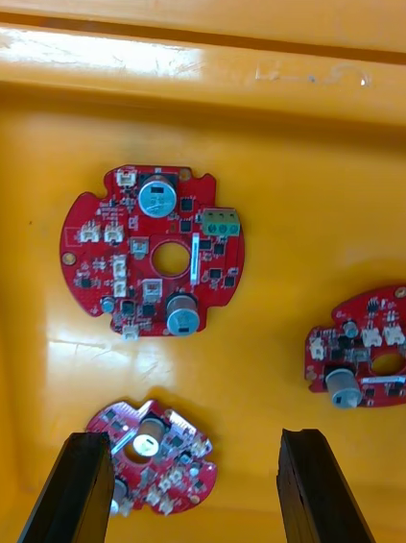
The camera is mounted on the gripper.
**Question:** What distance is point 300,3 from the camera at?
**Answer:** About 3.8 inches.

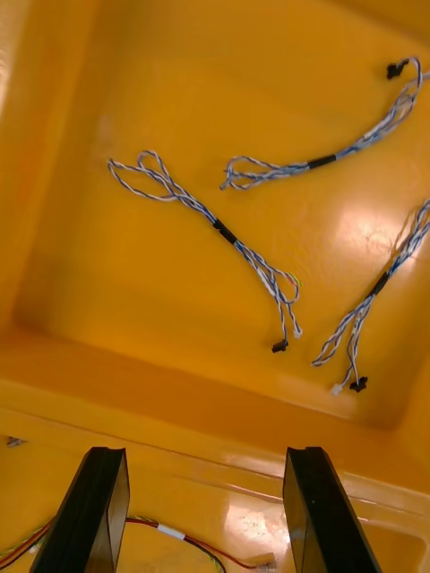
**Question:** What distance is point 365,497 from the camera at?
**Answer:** About 8.3 inches.

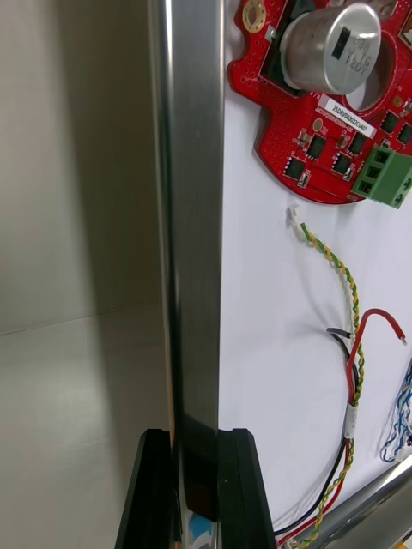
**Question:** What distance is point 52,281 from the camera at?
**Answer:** About 3.4 inches.

